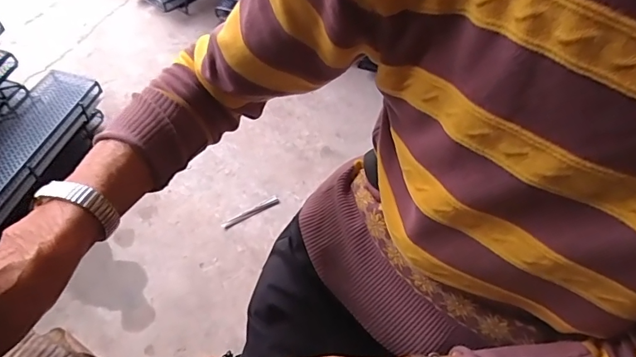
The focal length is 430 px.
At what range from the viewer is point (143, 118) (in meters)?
0.34

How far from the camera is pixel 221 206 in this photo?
1.20 meters

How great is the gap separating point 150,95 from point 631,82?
1.070ft

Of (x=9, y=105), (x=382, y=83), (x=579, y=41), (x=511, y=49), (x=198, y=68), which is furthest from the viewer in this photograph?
(x=9, y=105)

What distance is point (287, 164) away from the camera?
4.188 ft

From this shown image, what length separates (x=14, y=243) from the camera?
0.27m

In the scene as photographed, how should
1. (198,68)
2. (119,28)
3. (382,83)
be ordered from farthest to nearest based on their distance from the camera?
1. (119,28)
2. (198,68)
3. (382,83)

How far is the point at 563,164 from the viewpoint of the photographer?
0.698ft

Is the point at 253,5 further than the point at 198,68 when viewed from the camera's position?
No

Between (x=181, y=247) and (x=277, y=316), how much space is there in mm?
698

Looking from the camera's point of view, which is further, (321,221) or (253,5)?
(321,221)

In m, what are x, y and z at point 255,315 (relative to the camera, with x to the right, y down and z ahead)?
(-0.072, 0.158, 0.493)

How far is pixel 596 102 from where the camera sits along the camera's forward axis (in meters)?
0.19

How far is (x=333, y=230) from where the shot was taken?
44.5cm

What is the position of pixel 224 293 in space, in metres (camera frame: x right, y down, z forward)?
(-0.227, 0.278, 1.039)

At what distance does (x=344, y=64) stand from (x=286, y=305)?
0.28m

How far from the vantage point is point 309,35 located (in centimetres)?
28.4

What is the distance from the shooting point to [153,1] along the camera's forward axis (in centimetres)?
162.7

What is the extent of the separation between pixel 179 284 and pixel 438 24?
97.6 centimetres

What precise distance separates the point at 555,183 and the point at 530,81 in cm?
5.8

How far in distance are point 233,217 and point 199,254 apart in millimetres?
130

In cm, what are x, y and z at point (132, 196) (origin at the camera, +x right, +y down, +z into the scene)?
(-14.4, 1.4, 33.5)

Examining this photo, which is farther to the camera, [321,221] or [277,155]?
[277,155]
